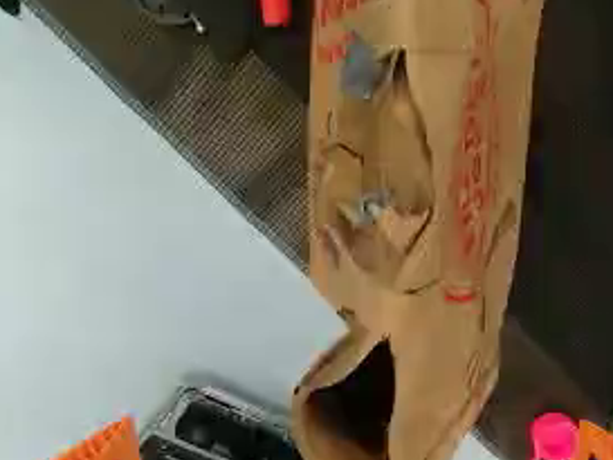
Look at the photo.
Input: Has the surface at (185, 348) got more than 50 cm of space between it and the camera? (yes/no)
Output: yes
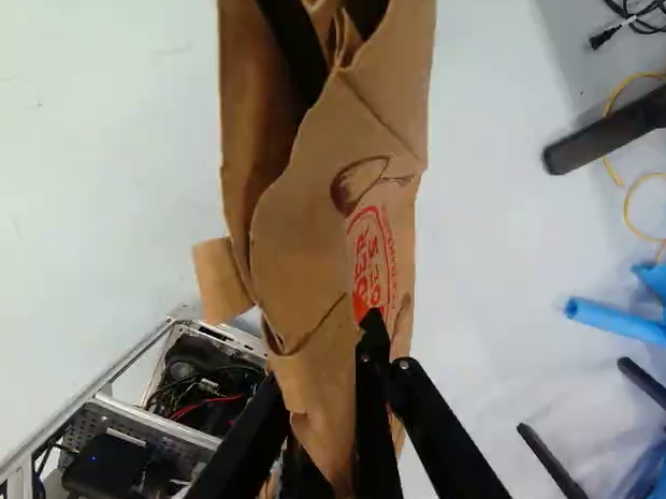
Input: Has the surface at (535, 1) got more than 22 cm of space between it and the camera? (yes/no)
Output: yes
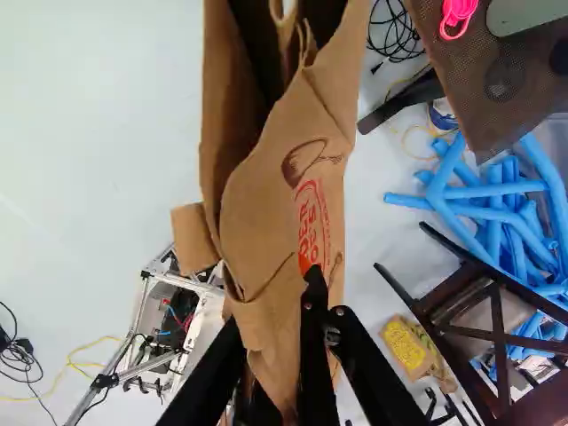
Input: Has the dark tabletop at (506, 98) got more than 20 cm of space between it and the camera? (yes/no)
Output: yes
